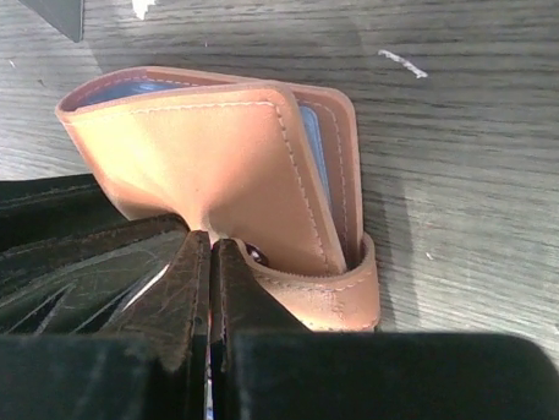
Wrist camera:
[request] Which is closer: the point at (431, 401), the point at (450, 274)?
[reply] the point at (431, 401)
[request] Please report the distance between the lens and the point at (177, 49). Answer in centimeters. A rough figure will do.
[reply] 13 cm
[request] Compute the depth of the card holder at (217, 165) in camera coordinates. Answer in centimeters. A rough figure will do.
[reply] 12 cm
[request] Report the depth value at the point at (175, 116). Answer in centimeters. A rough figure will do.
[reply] 12 cm
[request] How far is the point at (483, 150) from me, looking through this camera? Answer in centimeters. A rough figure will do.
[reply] 10 cm
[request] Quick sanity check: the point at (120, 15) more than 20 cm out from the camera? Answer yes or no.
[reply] no
